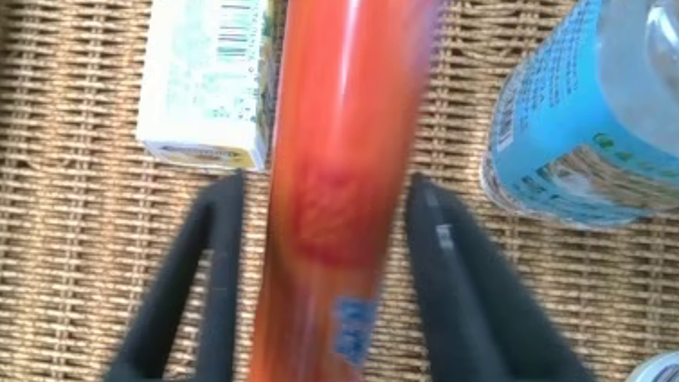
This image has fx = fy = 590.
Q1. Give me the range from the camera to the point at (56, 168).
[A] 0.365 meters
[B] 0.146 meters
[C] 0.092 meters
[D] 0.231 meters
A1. [D]

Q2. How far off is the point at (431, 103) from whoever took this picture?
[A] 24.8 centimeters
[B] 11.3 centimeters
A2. [A]

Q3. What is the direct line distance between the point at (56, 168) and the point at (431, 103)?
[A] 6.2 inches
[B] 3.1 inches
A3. [A]

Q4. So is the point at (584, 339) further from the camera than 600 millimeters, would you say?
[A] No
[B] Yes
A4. [A]

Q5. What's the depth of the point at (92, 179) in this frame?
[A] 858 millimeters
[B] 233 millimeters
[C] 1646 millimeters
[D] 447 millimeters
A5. [B]

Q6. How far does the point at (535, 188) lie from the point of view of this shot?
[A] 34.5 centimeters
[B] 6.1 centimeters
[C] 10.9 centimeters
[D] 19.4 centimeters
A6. [D]

